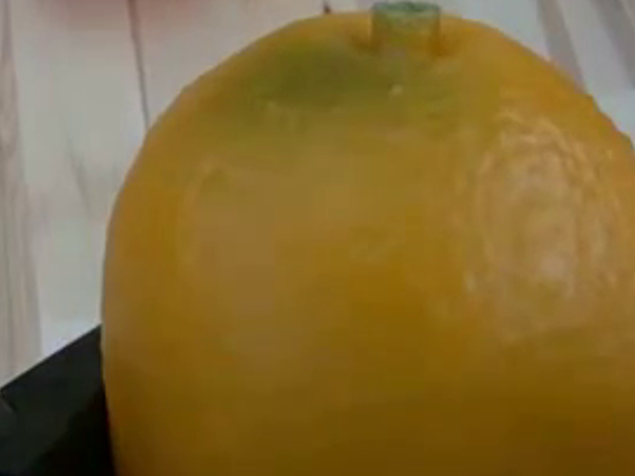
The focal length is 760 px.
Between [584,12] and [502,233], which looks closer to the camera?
[502,233]

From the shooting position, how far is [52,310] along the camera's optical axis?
248mm

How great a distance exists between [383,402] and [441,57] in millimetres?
29

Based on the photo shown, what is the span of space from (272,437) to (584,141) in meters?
0.035

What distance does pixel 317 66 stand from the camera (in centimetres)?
6.3

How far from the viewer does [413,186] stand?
0.056 metres

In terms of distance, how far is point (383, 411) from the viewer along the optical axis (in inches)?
2.15

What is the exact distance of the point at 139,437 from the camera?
6.5 centimetres

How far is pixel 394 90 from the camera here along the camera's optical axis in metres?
0.061

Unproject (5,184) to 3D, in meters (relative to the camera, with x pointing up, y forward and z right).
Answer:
(0.019, 0.256, -0.108)

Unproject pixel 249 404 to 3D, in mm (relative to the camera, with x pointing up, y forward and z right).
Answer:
(-12, 56, -5)

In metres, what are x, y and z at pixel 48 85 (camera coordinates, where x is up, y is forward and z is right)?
(0.055, 0.268, -0.098)

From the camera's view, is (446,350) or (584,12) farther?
(584,12)

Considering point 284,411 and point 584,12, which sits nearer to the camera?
point 284,411

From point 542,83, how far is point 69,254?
215 mm

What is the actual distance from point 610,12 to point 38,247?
250 millimetres

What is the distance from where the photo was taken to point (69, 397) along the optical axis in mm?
74

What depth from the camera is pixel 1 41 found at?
270 mm

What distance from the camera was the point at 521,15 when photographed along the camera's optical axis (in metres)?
0.315

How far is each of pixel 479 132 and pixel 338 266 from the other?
0.016 m

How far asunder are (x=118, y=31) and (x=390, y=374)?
254 millimetres
